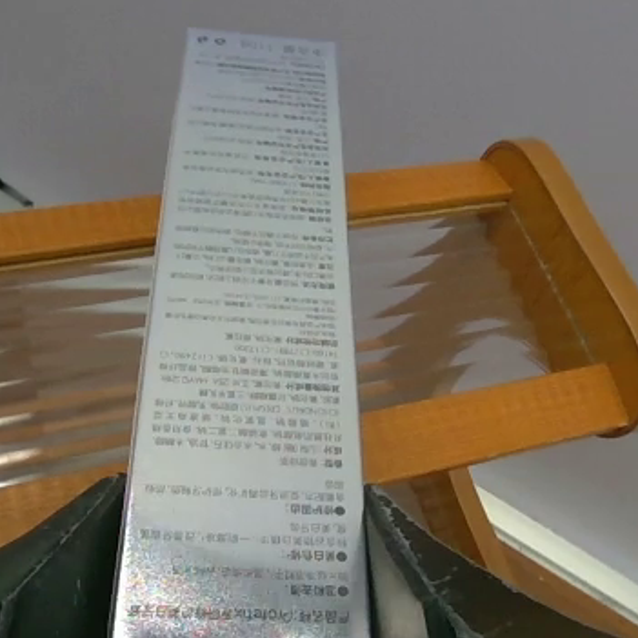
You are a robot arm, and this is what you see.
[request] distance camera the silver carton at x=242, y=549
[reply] 0.121 meters
